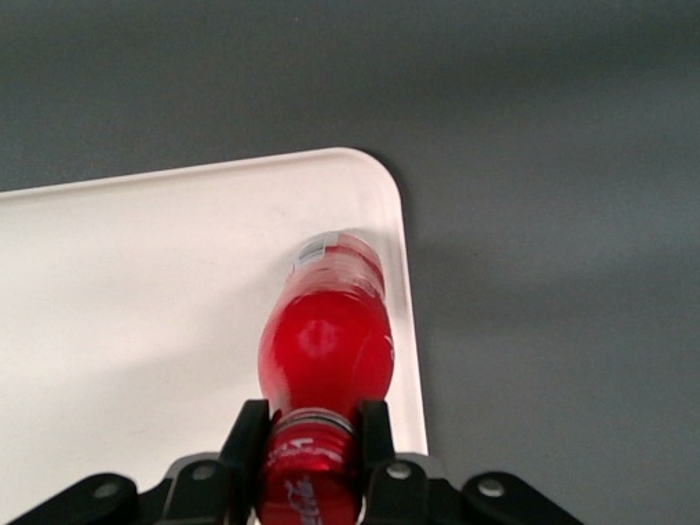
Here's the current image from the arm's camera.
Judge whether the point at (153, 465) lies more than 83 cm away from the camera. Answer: no
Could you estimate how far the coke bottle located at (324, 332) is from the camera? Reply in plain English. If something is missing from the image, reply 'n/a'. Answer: Measured from the camera, the coke bottle located at (324, 332) is 18.2 cm away.
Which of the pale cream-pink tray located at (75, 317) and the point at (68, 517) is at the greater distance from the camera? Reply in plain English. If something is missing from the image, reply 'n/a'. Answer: In terms of distance to the camera, between the pale cream-pink tray located at (75, 317) and the point at (68, 517) the larger belongs to the pale cream-pink tray located at (75, 317).
